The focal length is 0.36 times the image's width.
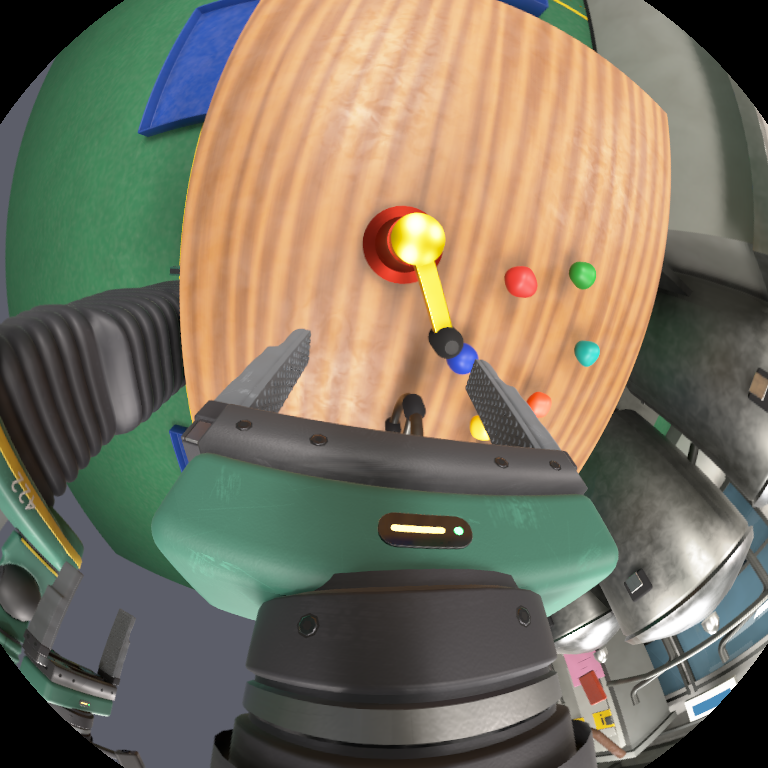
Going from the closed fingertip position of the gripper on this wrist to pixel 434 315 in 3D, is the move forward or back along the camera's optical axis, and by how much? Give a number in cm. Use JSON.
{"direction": "forward", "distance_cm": 11.4}

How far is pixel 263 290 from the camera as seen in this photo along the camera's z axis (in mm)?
402

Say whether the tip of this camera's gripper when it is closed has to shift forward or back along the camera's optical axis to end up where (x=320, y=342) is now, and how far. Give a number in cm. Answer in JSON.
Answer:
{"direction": "forward", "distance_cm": 26.2}

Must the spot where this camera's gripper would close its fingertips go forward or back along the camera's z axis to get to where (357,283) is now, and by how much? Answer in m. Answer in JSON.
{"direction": "forward", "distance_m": 0.224}

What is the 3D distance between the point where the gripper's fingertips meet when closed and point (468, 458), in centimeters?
12.0

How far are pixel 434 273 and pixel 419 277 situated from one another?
1.7 centimetres

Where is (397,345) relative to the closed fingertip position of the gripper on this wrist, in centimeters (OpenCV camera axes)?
(1.7, -4.7, 27.1)

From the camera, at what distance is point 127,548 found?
2.422 metres

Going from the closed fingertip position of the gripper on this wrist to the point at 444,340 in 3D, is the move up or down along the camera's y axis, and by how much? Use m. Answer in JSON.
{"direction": "up", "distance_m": 0.031}

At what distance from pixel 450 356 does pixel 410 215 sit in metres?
0.158

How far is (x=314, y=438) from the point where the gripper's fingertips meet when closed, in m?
0.123

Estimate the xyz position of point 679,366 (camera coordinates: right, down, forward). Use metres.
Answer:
(1.343, -0.080, 0.755)

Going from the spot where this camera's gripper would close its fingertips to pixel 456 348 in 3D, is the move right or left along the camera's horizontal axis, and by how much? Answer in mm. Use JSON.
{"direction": "right", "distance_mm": 74}

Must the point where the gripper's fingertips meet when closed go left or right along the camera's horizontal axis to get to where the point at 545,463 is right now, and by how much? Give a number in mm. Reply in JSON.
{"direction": "right", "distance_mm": 45}

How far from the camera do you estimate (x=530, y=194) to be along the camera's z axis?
346 millimetres

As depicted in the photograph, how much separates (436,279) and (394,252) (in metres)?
0.053

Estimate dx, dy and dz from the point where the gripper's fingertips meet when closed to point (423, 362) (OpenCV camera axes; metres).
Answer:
(0.062, -0.021, 0.286)

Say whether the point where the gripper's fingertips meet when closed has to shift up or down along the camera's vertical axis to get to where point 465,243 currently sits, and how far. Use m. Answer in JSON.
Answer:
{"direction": "up", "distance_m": 0.204}

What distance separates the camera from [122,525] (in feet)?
6.953

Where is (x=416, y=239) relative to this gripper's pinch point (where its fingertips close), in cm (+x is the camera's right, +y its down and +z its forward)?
(2.7, -12.7, 6.4)
